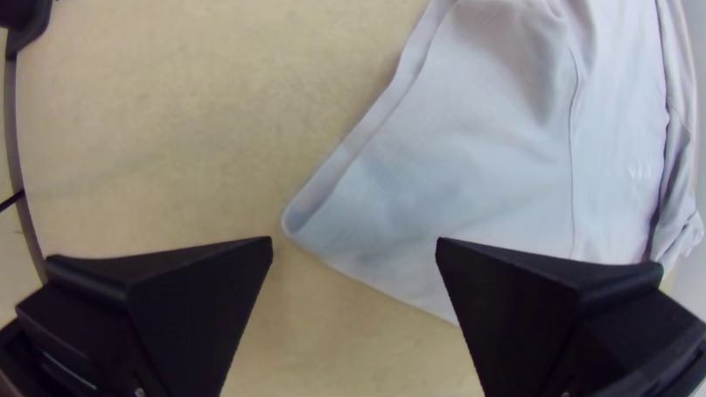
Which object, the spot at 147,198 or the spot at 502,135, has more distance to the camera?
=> the spot at 502,135
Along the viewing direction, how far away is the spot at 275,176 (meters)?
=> 0.125 m
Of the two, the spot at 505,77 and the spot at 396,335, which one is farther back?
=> the spot at 396,335
